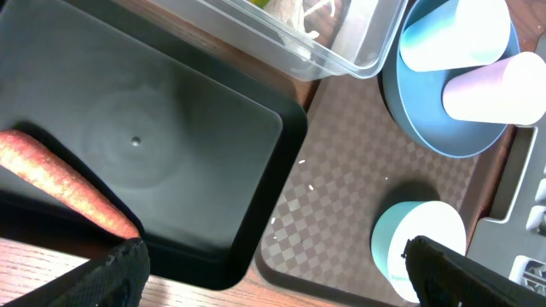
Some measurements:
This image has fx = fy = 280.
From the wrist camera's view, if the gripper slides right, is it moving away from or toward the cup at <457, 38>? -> toward
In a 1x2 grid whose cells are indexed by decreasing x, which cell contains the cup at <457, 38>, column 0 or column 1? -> column 0
